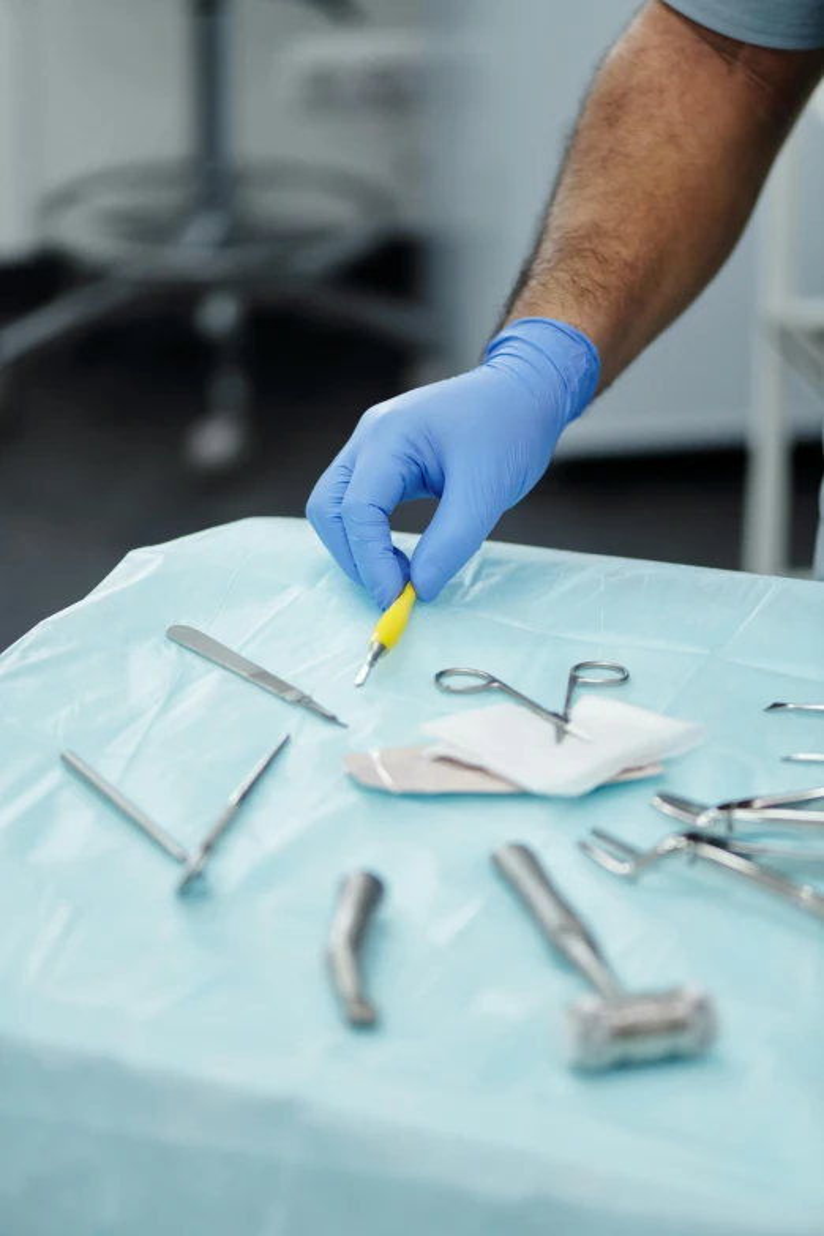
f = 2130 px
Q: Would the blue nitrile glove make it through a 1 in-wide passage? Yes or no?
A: no
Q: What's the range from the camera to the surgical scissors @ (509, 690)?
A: about 38.3 in
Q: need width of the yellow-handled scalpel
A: about 0.5 in
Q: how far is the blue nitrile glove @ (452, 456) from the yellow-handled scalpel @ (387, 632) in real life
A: about 5.4 in
